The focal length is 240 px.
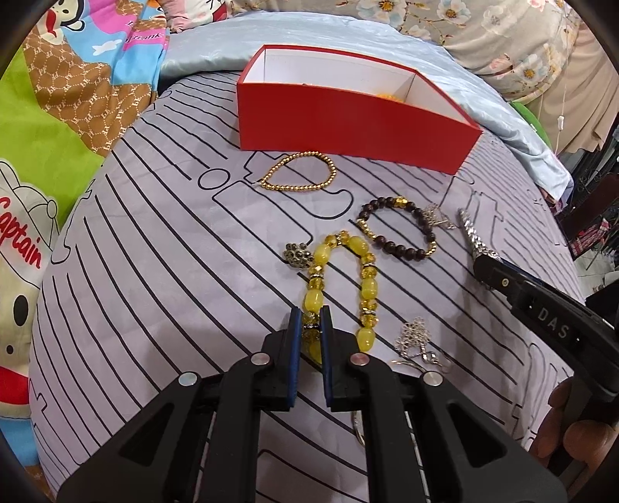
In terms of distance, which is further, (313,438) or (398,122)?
(398,122)

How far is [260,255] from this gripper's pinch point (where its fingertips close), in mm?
47

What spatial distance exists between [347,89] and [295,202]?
0.249 m

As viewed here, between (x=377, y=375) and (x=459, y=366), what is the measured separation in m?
0.107

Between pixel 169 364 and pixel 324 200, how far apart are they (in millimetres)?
152

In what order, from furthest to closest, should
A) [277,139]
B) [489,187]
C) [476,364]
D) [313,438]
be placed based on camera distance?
[489,187], [277,139], [476,364], [313,438]

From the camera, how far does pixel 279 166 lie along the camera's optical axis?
0.612ft

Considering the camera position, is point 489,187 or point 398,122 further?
point 489,187

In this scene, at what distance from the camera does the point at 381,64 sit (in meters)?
0.255

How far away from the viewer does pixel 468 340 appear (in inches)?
5.32

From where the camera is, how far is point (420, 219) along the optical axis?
17.8 centimetres

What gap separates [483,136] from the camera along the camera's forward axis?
12.50 inches

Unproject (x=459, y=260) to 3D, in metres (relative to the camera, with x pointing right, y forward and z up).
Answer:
(0.122, 0.167, -0.008)

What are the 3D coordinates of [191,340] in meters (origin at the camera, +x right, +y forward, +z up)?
(-0.066, 0.115, -0.050)

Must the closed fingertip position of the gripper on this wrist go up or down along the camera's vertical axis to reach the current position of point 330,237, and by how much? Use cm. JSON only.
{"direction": "up", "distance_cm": 4.4}

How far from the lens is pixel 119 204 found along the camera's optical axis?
147 mm

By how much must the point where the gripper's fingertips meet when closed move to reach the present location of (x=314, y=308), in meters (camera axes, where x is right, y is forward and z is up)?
(0.003, 0.000, 0.003)

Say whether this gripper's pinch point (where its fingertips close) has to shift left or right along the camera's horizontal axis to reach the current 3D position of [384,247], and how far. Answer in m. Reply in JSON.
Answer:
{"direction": "right", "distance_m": 0.052}

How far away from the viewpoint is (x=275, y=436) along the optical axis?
96mm

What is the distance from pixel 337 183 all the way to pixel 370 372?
0.492ft

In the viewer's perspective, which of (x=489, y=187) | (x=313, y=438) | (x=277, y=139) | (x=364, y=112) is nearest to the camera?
(x=313, y=438)

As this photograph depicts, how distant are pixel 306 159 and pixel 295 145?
16 millimetres

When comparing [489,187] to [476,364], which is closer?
[476,364]

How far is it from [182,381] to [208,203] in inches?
5.06

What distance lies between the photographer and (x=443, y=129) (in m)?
0.170

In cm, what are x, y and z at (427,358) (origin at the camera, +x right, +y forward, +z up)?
(7.5, 12.7, -6.8)

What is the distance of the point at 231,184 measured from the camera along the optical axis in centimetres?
17.1
